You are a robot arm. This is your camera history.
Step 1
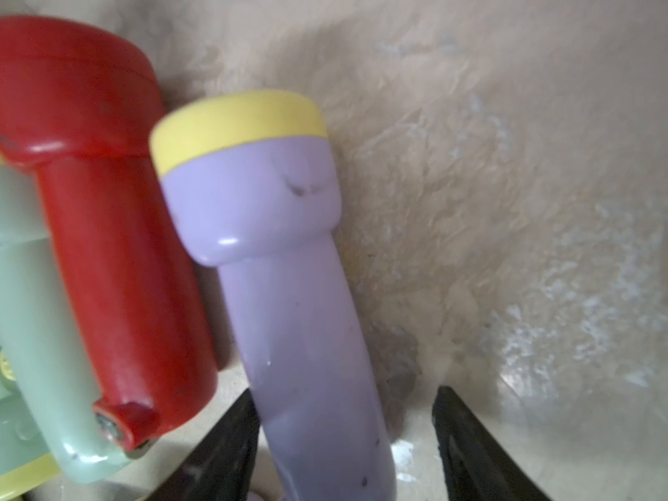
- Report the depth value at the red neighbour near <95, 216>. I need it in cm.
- 9.0 centimetres
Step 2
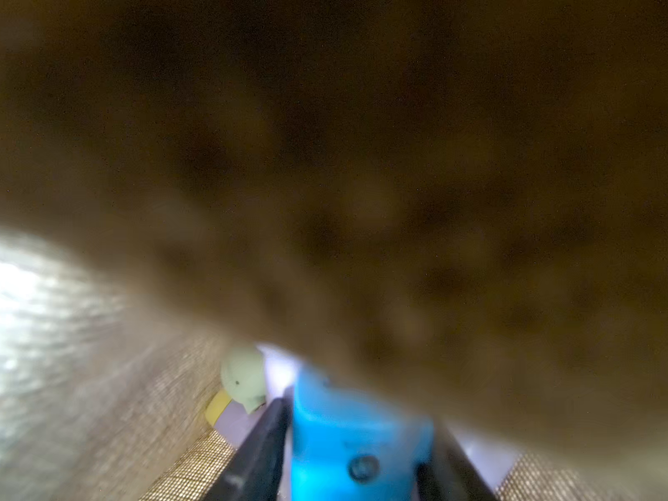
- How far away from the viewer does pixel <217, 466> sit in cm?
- 15.8 centimetres
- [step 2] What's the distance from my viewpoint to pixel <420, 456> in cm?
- 6.5 centimetres
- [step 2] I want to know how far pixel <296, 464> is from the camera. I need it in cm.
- 7.5 centimetres
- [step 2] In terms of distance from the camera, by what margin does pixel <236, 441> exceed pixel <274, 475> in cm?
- 7.9 centimetres
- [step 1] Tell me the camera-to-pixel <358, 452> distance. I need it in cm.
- 8.0 centimetres
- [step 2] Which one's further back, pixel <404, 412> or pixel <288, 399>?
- pixel <288, 399>
